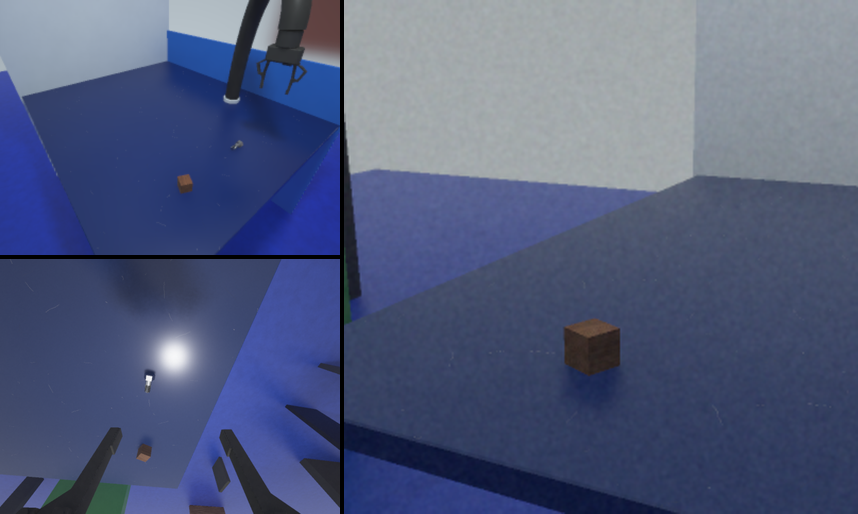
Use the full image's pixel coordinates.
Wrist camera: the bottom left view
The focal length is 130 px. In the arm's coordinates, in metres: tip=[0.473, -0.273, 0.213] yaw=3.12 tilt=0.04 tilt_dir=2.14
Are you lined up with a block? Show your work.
Block: at (144, 453)
Where the gripper would land: (169, 353)
Error right in the image ≈ -0.089 m
Error up in the image ≈ -0.353 m
Image right, in the arm's axes = (cos(yaw), sin(yaw)) = (cos(3.12), sin(3.12)) = (-1.000, 0.022)
Image up, in the arm's axes = (-sin(yaw), cos(yaw)) = (-0.022, -1.000)
Move = error right × image right + error up × image up = -0.089 × (-1.000, 0.022) + (-0.353) × (-0.022, -1.000) = (0.097, 0.351) m
Goal = tip + move = (0.473, -0.273) + (0.097, 0.351) = (0.570, 0.078) m
Length of the move = √(0.097² + 0.351²) = 0.364 m
Lined up (within 0.02 m)? 0.364 ≥ 0.02, so no
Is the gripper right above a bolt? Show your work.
Bolt: at (148, 379)
Where the gripper would land: (169, 353)
Error right in the image ≈ -0.053 m
Error up in the image ≈ -0.060 m
Image right, in the arm's axes = (cos(yaw), sin(yaw)) = (cos(3.12), sin(3.12)) = (-1.000, 0.022)
Image up, in the arm's axes = (-sin(yaw), cos(yaw)) = (-0.022, -1.000)
Move = error right × image right + error up × image up = -0.053 × (-1.000, 0.022) + (-0.060) × (-0.022, -1.000) = (0.054, 0.059) m
Goal = tip + move = (0.473, -0.273) + (0.054, 0.059) = (0.527, -0.214) m
Length of the move = √(0.054² + 0.059²) = 0.080 m
Lined up (within 0.02 m)? 0.080 ≥ 0.02, so no
